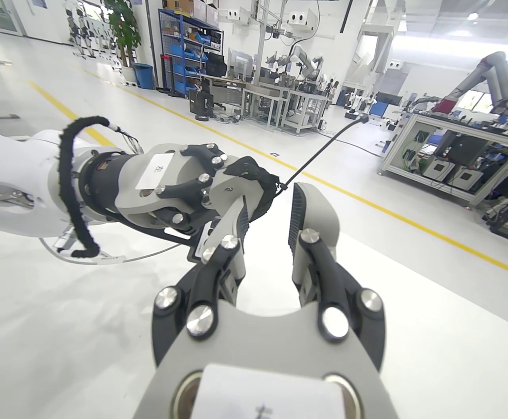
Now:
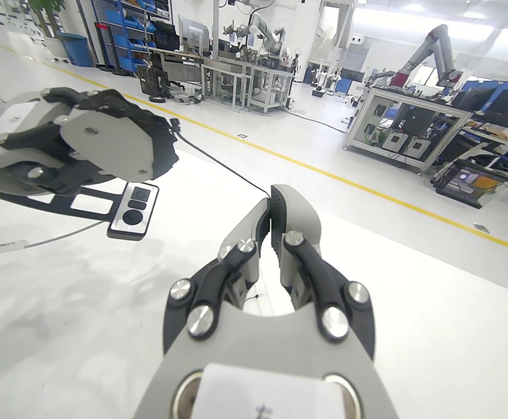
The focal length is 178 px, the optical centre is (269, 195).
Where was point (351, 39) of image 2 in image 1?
[389, 64]
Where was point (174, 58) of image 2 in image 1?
[220, 83]
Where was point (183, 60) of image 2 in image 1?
[227, 85]
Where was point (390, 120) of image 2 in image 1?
[433, 147]
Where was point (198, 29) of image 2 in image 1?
[244, 59]
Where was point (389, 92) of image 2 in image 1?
[433, 119]
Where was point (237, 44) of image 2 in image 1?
[275, 70]
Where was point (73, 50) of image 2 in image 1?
[141, 76]
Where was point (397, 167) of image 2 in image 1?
[441, 197]
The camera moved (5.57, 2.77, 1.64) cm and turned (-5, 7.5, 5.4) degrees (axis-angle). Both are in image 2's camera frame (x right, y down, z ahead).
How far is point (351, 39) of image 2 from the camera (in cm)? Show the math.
Same point in image 1: (389, 64)
Lens distortion: small
Corrected for the turn = (389, 64) rotated by (5, -7.5, -5.4) degrees = (352, 39)
Shift in x = 352 − 351 = 1 px, too small to triangulate
Estimated depth ≈ 479.5 cm
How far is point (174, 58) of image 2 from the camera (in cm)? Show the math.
Same point in image 1: (220, 83)
Lens distortion: small
Corrected for the turn = (220, 83) rotated by (5, -7.5, -5.4) degrees = (177, 60)
Shift in x = 177 − 174 = 3 px, too small to triangulate
Estimated depth ≈ 329.4 cm
